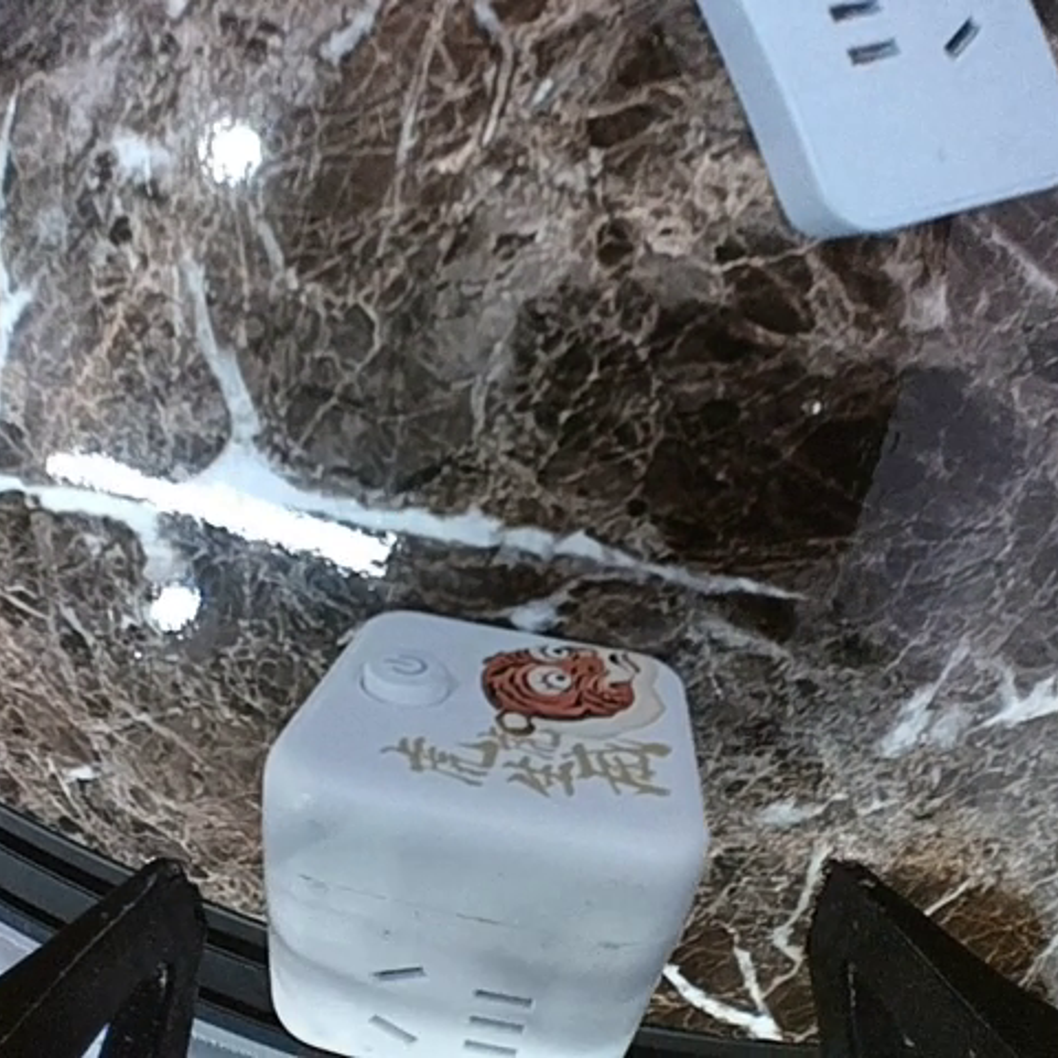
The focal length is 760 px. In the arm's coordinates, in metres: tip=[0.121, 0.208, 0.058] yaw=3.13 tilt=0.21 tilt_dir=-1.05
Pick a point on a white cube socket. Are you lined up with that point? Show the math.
White cube socket: pixel (483, 858)
Going straight down, the gripper lands at: (508, 914)
Offset right in the picture ≈ -0.002 m
Offset up in the picture ≈ 0.016 m
Picture right, in the arm's axes = (cos(yaw), sin(yaw)) = (cos(3.13), sin(3.13)) = (-1.000, 0.012)
Picture up, in the arm's axes = (-sin(yaw), cos(yaw)) = (-0.012, -1.000)
Move = offset right * picture right + offset up * picture up = -0.002 * (-1.000, 0.012) + 0.016 * (-0.012, -1.000) = (0.002, -0.016) m
Goal = tip + move = (0.121, 0.208) + (0.002, -0.016) = (0.123, 0.192) m
Length of the move = sqrt(0.002^2 + (-0.016)^2) = 0.016 m
Lined up (within 0.02 m)? 0.016 < 0.02, so yes
